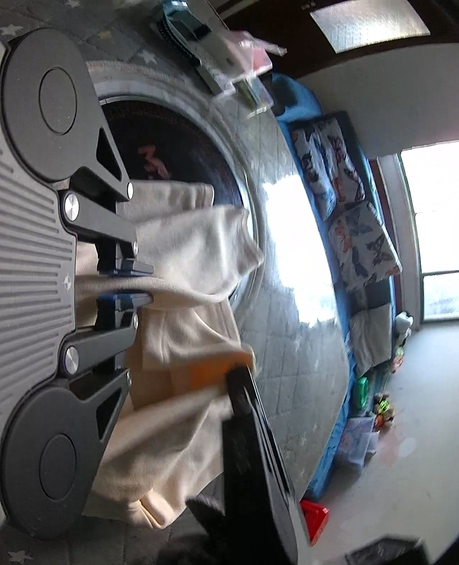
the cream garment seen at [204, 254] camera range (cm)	23.7
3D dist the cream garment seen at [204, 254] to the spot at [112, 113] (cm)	15.7
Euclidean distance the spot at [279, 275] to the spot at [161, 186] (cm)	21.3
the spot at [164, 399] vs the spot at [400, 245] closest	spot at [164, 399]
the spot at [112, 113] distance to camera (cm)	18.3
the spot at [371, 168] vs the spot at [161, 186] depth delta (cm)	148.9
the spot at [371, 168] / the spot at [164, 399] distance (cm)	228.5
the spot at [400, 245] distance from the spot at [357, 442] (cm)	192.7
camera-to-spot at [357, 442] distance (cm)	149.6
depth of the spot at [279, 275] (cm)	35.7
